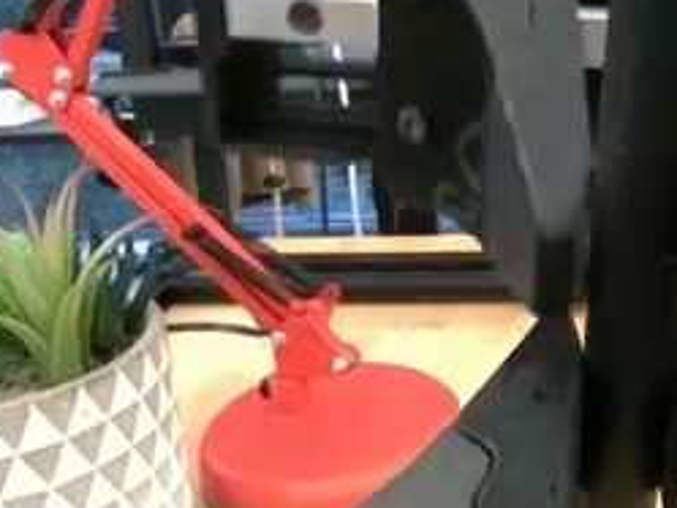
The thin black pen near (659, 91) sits 7.2 cm from the camera.
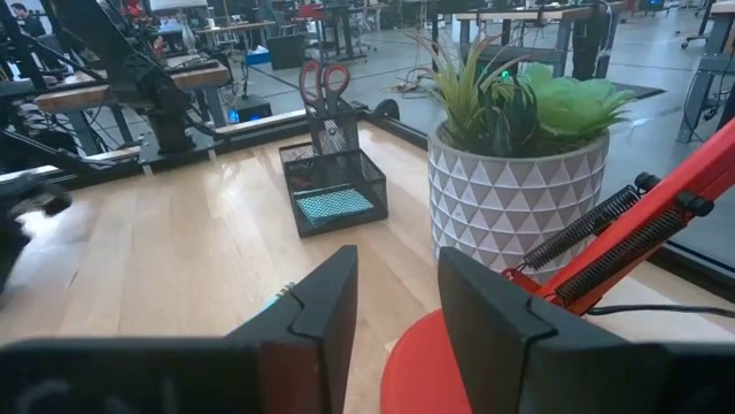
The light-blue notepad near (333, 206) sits 42.8 cm from the camera.
